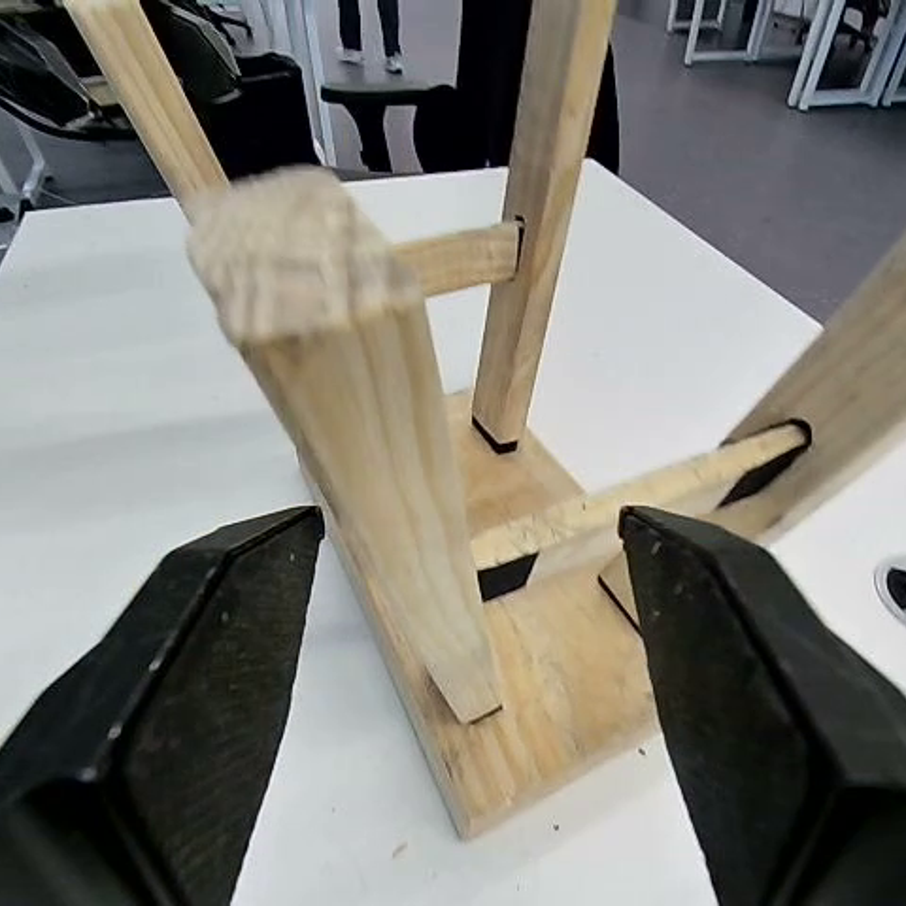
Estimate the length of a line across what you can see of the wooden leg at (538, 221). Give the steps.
Physical size: about 2.8 cm
Endpoints: (505, 215), (568, 227)
Size in pixels = sqrt((568 - 505)^2 + (227 - 215)^2) = 64 px
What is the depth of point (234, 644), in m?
0.070
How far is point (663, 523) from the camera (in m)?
0.088
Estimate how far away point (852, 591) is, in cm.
31.0
